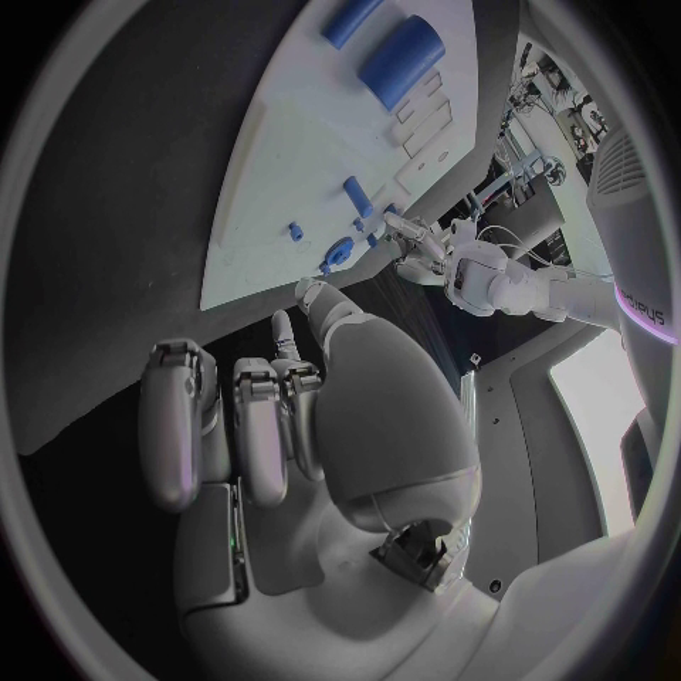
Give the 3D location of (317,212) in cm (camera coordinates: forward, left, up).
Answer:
(19.7, 2.1, 11.5)

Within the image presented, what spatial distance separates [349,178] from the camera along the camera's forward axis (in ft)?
0.57

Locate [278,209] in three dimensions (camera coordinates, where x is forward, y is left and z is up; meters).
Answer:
(0.154, 0.052, 0.095)

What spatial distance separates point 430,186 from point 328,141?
1.046 ft

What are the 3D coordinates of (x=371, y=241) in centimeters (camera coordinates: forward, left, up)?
(38.3, -7.5, 16.7)

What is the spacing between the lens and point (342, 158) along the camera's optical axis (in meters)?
0.15

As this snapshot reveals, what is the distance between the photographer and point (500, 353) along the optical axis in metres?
2.23

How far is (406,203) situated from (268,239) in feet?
0.97

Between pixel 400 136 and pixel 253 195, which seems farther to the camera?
pixel 400 136

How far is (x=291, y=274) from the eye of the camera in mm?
320

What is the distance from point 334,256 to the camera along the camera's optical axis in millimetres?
341

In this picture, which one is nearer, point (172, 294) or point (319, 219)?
point (172, 294)

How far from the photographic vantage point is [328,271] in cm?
36.9

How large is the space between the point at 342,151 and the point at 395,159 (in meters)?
0.11

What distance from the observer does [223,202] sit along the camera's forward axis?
12.1cm

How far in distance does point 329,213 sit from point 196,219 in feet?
0.49

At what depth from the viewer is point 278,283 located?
0.31m

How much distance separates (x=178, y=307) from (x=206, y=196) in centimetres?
13.0

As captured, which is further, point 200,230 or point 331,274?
point 331,274

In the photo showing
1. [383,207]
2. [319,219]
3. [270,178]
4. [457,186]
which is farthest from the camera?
[457,186]

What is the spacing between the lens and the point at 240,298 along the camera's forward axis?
0.28 metres

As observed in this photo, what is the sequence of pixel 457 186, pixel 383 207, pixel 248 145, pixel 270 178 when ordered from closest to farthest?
pixel 248 145, pixel 270 178, pixel 383 207, pixel 457 186

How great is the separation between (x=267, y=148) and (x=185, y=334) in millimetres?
247
